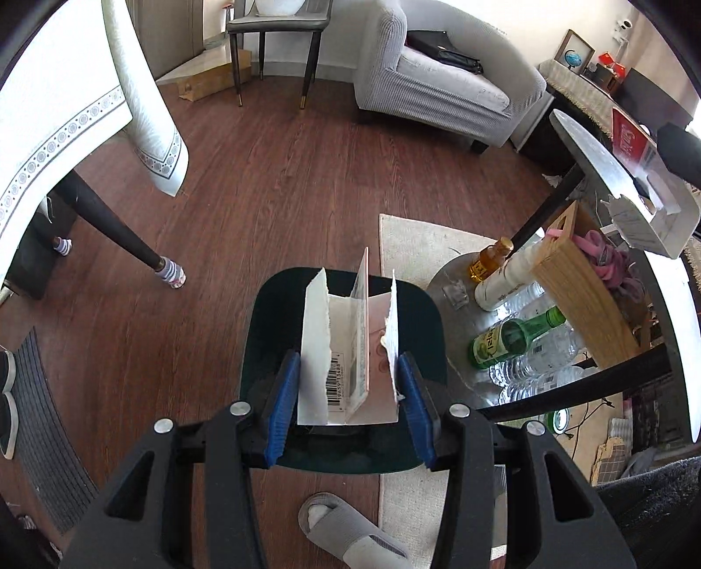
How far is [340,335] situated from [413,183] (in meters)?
0.84

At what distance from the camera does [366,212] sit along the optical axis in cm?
74.6

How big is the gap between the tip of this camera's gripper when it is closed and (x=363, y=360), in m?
0.02

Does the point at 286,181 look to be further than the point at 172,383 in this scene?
Yes

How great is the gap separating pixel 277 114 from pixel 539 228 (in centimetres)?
105.2

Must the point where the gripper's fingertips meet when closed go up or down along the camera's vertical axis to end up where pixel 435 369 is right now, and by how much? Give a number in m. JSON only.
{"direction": "down", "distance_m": 0.060}

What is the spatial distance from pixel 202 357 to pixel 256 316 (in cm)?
32.6

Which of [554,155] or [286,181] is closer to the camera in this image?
[286,181]

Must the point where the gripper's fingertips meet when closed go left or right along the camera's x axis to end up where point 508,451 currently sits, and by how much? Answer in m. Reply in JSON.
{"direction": "right", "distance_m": 0.049}

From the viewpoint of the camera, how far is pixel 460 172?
3.122 feet

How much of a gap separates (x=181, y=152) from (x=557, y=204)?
23.86 inches

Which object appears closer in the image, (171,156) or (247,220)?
(171,156)

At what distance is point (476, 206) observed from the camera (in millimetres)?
871

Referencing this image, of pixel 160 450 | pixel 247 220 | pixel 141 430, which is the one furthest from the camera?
pixel 247 220

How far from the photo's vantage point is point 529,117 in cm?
107.0

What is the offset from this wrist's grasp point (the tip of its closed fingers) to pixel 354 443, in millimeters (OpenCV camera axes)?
(6, 118, 106)

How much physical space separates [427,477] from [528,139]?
67.43 inches

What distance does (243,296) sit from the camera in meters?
0.57

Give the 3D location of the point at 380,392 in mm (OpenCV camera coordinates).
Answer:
(14, 47, 116)

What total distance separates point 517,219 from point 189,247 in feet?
3.73

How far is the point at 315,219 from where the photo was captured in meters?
0.70

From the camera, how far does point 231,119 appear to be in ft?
2.90

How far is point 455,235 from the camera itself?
77.1 cm

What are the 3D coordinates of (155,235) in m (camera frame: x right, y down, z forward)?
(-0.535, -0.152, 0.597)

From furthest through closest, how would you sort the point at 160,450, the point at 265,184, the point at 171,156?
1. the point at 265,184
2. the point at 171,156
3. the point at 160,450

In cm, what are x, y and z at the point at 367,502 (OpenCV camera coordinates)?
(3.9, 42.9, 41.8)

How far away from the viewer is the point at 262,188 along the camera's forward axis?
2.380 feet
